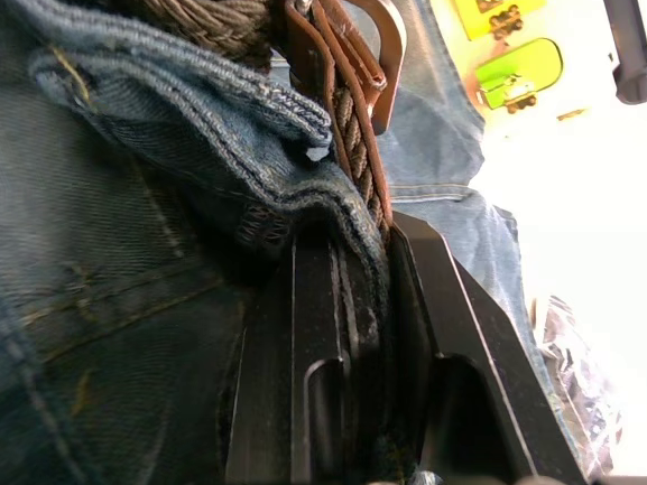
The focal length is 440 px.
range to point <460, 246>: 0.26 m.
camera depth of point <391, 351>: 0.07 m.
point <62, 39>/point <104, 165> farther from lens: Point <104, 165>.
